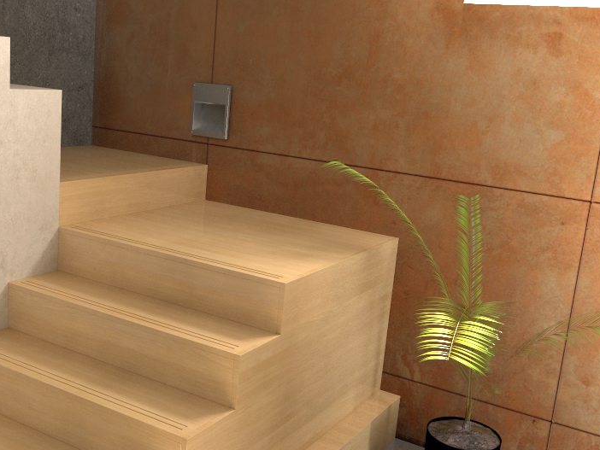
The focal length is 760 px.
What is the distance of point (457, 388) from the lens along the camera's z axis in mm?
3330

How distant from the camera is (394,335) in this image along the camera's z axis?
11.3 ft

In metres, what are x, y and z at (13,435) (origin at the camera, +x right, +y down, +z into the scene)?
(-0.93, 0.68, 2.41)

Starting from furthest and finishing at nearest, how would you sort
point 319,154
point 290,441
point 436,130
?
point 319,154 > point 436,130 > point 290,441

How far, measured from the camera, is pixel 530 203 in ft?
10.1

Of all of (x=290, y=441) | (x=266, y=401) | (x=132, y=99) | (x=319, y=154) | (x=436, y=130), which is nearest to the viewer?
(x=266, y=401)

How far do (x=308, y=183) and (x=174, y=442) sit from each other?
166 cm

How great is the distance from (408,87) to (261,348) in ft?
4.61

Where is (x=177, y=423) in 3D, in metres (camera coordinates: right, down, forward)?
(-0.36, 0.59, 2.22)

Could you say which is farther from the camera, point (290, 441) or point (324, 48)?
point (324, 48)

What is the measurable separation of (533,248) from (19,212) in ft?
6.61

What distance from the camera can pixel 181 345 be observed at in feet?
7.96

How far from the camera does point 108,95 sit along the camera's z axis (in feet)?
13.3

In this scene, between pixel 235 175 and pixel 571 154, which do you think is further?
pixel 235 175

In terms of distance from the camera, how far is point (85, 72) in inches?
159

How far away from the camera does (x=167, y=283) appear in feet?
9.00

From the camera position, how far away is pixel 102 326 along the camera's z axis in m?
2.59

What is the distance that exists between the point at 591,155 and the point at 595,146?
0.04 metres

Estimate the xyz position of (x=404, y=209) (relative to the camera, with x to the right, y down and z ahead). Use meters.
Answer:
(0.45, -0.07, 3.33)

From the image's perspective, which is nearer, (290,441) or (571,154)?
(290,441)

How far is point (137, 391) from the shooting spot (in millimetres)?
2409

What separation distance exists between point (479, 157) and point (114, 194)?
5.05 feet

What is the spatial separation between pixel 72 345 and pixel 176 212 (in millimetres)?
969
